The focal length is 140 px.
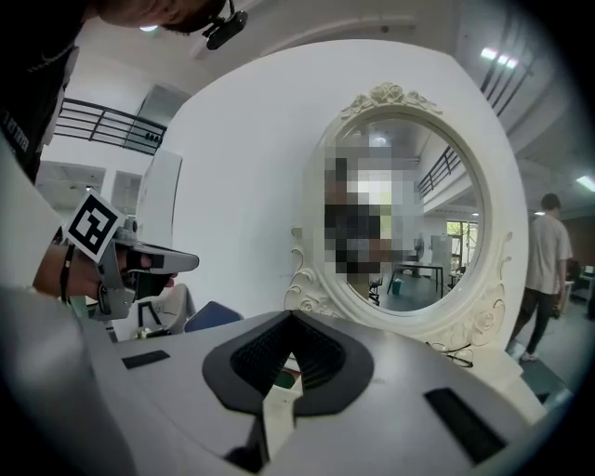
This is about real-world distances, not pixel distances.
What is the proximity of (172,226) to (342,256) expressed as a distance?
131.7 cm

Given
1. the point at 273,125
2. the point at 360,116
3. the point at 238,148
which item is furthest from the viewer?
the point at 238,148

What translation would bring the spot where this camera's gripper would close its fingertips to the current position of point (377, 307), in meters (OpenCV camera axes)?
(0.228, 0.124, 0.212)

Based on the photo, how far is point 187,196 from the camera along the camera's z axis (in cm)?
83.2

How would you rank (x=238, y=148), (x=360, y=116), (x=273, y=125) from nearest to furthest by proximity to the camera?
(x=360, y=116)
(x=273, y=125)
(x=238, y=148)

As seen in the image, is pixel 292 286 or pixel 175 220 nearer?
pixel 292 286

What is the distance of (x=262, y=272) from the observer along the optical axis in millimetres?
506

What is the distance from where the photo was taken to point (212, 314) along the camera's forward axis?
59.7cm

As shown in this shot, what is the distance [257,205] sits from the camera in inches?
20.33

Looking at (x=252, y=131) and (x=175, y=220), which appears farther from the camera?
(x=175, y=220)

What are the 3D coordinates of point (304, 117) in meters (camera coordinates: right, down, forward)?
(0.038, -0.458, 0.426)

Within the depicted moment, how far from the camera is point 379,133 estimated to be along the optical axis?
32.7 centimetres

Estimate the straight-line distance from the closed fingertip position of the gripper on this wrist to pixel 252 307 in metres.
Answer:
0.51

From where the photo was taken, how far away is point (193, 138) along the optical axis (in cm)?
88.7

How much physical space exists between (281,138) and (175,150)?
158.9cm

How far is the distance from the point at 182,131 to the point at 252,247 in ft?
5.86

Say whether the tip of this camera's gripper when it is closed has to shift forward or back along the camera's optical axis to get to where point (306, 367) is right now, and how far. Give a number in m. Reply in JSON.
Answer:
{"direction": "back", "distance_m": 0.025}

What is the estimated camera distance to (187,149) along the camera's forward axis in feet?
3.06

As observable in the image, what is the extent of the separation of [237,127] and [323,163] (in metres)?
0.59

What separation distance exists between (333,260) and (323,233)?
0.250 ft

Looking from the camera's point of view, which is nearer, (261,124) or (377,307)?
(377,307)

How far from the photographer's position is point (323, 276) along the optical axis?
0.35 m

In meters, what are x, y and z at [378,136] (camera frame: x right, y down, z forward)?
(0.257, -0.316, 0.331)

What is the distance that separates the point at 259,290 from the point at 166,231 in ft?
3.49

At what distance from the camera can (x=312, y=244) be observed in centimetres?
36.5

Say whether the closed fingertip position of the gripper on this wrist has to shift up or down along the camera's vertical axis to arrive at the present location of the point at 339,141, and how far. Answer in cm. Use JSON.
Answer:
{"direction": "up", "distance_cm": 34.0}

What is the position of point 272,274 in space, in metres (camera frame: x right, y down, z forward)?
(-0.075, 0.122, 0.485)
